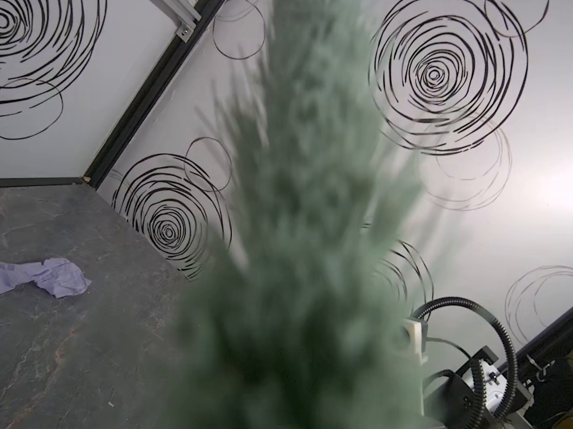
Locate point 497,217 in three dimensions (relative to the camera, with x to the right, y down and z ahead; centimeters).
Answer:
(46.2, 0.8, 68.2)

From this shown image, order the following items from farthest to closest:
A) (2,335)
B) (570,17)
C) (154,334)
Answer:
(570,17) > (154,334) > (2,335)

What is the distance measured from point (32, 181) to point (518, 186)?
991 millimetres

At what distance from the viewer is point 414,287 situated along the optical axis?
2.400 feet

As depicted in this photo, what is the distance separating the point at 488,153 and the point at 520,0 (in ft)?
0.89

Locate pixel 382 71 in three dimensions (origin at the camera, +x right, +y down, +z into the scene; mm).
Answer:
(205, -280, 698)

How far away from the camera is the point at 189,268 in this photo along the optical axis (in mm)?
820

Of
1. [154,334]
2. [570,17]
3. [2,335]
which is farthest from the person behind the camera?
[570,17]

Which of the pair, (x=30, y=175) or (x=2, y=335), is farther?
(x=30, y=175)

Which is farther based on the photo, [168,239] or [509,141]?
[168,239]

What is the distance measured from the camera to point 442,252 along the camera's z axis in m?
0.71

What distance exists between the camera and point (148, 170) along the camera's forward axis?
81.2 centimetres

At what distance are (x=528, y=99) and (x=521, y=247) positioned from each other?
28.8 cm

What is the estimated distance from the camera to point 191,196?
2.624ft

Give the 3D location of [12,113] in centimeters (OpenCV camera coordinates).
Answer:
(-44.6, -15.1, 56.4)

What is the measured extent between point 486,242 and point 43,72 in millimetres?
891

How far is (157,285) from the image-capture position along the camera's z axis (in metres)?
0.66

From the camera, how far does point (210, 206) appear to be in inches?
31.24

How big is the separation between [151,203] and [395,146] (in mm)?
595

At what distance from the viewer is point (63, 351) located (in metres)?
0.43

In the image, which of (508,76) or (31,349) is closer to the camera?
(31,349)

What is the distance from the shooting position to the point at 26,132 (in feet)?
1.99

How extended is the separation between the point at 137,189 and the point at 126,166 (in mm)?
58
